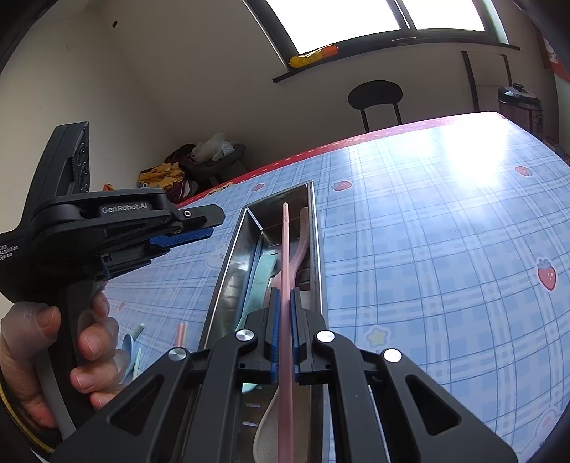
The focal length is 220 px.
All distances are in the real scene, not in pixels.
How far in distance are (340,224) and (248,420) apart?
0.21 meters

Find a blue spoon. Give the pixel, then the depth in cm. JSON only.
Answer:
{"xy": [128, 346], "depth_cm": 21.7}

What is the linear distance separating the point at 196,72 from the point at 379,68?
38.17 inches

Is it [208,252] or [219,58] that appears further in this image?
[219,58]

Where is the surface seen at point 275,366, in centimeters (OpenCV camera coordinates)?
(-0.3, 4.9, 7.2)

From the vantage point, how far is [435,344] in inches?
4.16

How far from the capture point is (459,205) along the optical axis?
0.551 feet

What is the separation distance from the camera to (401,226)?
191mm

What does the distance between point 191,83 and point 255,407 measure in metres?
1.40

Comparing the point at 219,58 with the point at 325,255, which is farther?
the point at 219,58

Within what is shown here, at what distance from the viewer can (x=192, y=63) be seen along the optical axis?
34.05 inches

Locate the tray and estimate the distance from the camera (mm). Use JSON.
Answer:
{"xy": [228, 271], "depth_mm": 201}

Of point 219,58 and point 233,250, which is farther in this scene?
point 219,58

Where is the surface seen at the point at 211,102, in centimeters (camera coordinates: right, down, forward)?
(-40.7, -76.4, 102.5)

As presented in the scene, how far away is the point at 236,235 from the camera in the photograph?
9.31 inches

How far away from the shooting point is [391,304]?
0.474ft

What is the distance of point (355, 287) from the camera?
17.1 centimetres

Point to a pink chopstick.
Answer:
[285,242]

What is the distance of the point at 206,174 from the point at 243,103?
17.64 inches

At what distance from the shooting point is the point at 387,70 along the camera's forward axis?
29.08 inches

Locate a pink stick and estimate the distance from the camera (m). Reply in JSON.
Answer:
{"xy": [182, 333], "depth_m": 0.213}
